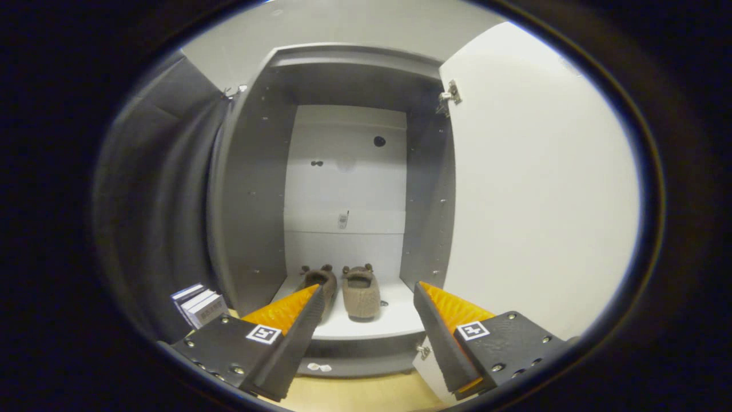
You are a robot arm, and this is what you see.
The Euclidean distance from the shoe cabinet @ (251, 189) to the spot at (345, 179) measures 281 mm.
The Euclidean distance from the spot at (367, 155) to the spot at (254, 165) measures 331 mm.
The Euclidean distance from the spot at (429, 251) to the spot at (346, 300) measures 200 mm.
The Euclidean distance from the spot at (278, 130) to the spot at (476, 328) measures 488 mm.
